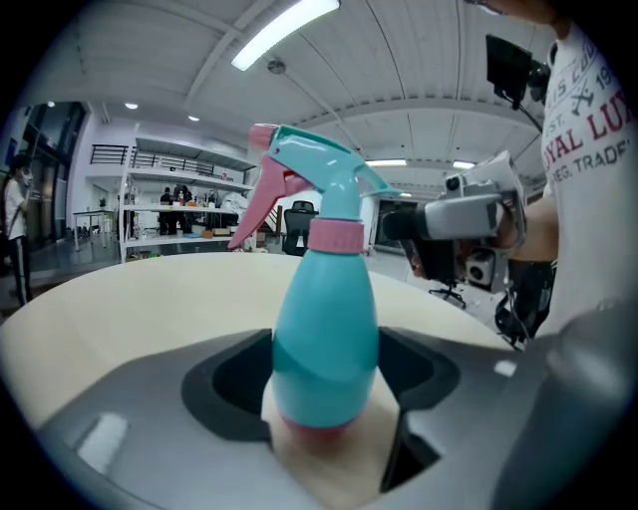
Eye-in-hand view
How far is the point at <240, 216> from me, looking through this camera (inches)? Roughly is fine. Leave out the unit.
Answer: 82
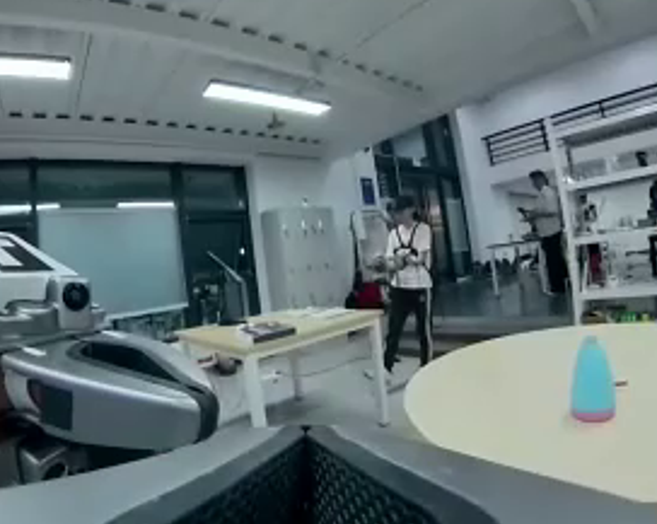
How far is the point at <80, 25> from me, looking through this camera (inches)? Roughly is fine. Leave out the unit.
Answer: 66
